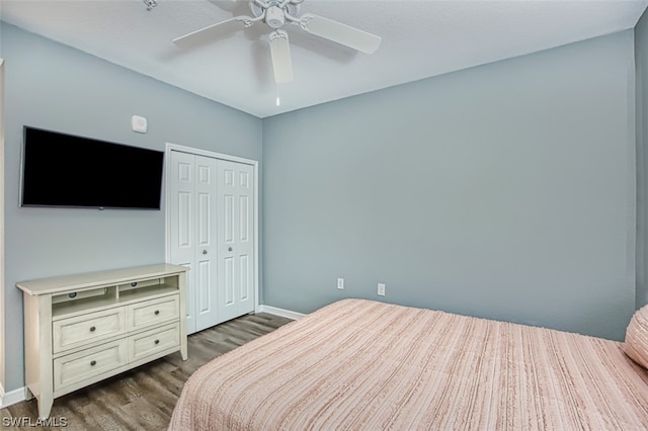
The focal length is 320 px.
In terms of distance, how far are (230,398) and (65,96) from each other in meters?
2.56

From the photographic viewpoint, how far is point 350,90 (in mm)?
3260

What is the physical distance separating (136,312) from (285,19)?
2296 mm

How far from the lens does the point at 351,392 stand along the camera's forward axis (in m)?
1.24

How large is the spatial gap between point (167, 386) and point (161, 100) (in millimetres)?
2511

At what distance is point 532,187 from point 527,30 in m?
1.14

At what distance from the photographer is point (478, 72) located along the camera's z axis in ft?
8.96

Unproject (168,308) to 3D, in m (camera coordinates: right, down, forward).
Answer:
(-1.30, 0.78, 2.64)

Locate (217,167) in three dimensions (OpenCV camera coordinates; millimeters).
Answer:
(-1212, -546, 3576)

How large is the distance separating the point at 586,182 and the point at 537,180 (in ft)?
1.00

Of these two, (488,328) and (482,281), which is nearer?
(488,328)

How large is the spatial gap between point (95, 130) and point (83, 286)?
127 cm

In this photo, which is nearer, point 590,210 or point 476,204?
point 590,210

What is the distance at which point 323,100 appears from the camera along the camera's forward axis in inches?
139

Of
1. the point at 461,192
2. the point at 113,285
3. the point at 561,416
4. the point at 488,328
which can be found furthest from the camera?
the point at 461,192

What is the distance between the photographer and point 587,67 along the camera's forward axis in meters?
2.33

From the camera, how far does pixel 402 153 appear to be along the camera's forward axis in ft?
10.2

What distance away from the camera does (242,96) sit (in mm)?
3395

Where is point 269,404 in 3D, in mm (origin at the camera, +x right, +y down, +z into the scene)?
(-197, 688, 1147)

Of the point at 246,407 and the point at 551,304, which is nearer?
the point at 246,407

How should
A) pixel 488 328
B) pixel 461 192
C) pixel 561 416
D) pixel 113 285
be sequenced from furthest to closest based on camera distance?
pixel 461 192 > pixel 113 285 > pixel 488 328 > pixel 561 416

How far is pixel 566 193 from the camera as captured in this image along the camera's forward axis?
7.81 feet

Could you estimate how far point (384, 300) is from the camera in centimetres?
322
